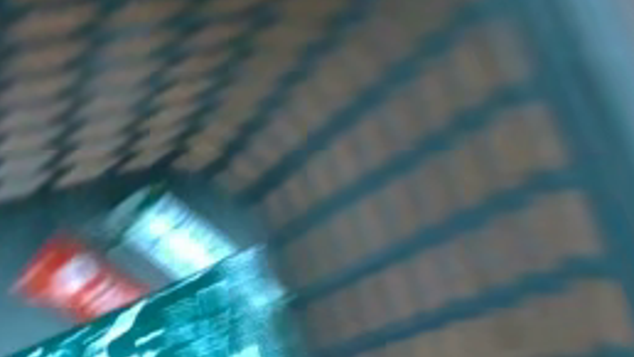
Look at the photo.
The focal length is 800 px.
Input: What's the depth to the point at <441, 345> (centimetres)? Leave out the unit.
Output: 36.0
Input: In the actual world, the point at <47, 144> is how far from the point at <441, 345> (centimetres)? Leave out the unit.
Output: 20.0
Input: Given 20 cm, is the point at <141, 178> nearer the camera than that? (Y/N)
Output: N
Input: Find the depth of the point at <350, 75>. Give it in centimetres. Leave out the unit.
Output: 35.9
Input: What distance is there between the point at <160, 119> and the point at <350, 75> (centimetres)? Leave out the unit.
Output: 9.4
